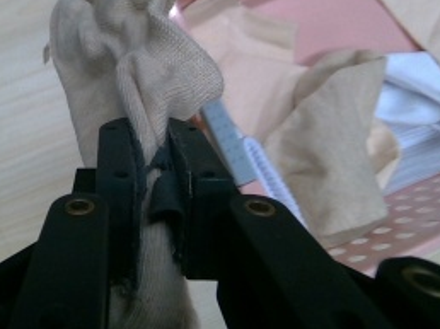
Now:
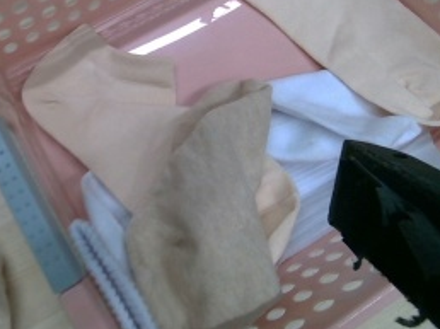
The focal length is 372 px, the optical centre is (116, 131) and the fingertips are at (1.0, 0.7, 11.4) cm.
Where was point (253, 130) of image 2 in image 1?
[369, 90]
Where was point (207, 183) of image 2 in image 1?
[336, 125]
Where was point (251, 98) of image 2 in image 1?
[371, 64]
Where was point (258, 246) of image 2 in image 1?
[372, 179]
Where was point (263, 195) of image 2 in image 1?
[370, 144]
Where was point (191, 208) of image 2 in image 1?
[323, 143]
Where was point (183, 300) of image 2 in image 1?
[306, 214]
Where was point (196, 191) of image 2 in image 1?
[327, 130]
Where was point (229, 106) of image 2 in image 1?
[354, 68]
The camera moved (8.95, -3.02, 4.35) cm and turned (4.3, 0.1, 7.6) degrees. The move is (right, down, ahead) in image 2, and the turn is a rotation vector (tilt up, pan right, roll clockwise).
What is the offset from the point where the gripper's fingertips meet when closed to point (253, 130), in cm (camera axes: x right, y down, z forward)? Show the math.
In image 1: (369, 90)
Lens distortion: small
Without the rotation = (369, 90) rotated by (-4.3, -0.1, -7.6) degrees = (360, 85)
Shift in x = 360 − 253 = 107 px
Pixels from centre = 360 − 116 = 244 px
Depth = (focal length × move right − pixels from centre × move ahead) ÷ shift = (372 × 8.95 − 244 × 4.35) ÷ 107 = (3329.4 − 1061.4) ÷ 107 = 2268 ÷ 107 = 21.2 cm
Right of the camera = (x − centre x) × depth ÷ focal length = (253 − 116) × 21.2 ÷ 372 = 7.8 cm
Down from the camera = (y − centre y) × depth ÷ focal length = (130 − 131) × 21.2 ÷ 372 = -0.1 cm
From the fingertips = (right, down, depth) − fingertips = (7.8, -0.1, 21.2) − (1.0, 0.7, 11.4) = (6.8, -0.8, 9.8) cm
Between the fingers? no
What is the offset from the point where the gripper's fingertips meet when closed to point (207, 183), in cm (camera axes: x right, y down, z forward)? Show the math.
In image 1: (336, 125)
Lens distortion: small
Without the rotation = (336, 125) rotated by (-4.3, -0.1, -7.6) degrees = (334, 124)
Shift in x = 334 − 207 = 127 px
Pixels from centre = 334 − 116 = 218 px
Depth = (focal length × move right − pixels from centre × move ahead) ÷ shift = (372 × 8.95 − 218 × 4.35) ÷ 127 = (3329.4 − 948.3) ÷ 127 = 2381.1 ÷ 127 = 18.7 cm
Right of the camera = (x − centre x) × depth ÷ focal length = (207 − 116) × 18.7 ÷ 372 = 4.6 cm
Down from the camera = (y − centre y) × depth ÷ focal length = (183 − 131) × 18.7 ÷ 372 = 2.6 cm
From the fingertips = (right, down, depth) − fingertips = (4.6, 2.6, 18.7) − (1.0, 0.7, 11.4) = (3.6, 1.9, 7.3) cm
Between the fingers? no
